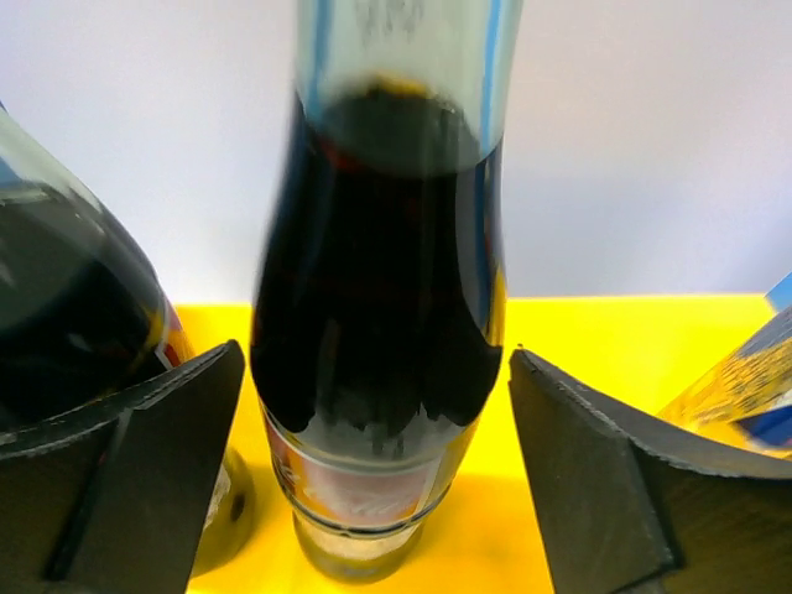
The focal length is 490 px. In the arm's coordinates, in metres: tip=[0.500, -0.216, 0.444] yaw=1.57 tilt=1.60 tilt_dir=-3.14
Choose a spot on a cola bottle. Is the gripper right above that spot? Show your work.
Cola bottle: at (364, 460)
Where the gripper would land: (346, 514)
Error right in the image: about -0.002 m
Error up in the image: about -0.036 m, ignoring height (the point only appears above the landing spot because of the viewpoint)
Image right, in the arm's axes = (cos(yaw), sin(yaw)) = (cos(1.57), sin(1.57)) = (0.001, 1.000)
Image up, in the arm's axes = (-sin(yaw), cos(yaw)) = (-1.000, 0.001)
Move = error right * image right + error up * image up = -0.002 * (0.001, 1.000) + (-0.036) * (-1.000, 0.001) = (0.036, -0.002) m
New position = tip + move = (0.500, -0.216) + (0.036, -0.002) = (0.536, -0.218) m
Distance to move = sqrt(0.036^2 + (-0.002)^2) = 0.036 m
Lined up (within 0.02 m)? 0.036 >= 0.02, so no
